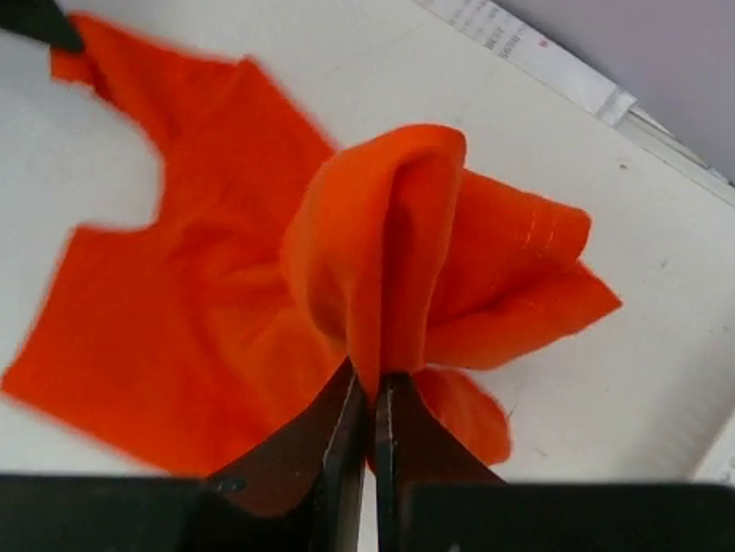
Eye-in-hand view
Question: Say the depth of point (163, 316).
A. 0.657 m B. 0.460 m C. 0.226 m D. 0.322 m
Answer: B. 0.460 m

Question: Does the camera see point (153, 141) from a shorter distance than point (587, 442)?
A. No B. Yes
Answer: A. No

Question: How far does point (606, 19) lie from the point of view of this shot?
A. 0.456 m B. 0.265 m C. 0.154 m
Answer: A. 0.456 m

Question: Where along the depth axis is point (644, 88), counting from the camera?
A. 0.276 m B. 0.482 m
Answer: B. 0.482 m

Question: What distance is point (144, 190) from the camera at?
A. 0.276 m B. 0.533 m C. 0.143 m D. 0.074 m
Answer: B. 0.533 m

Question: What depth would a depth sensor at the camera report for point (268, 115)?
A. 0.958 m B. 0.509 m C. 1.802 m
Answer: B. 0.509 m

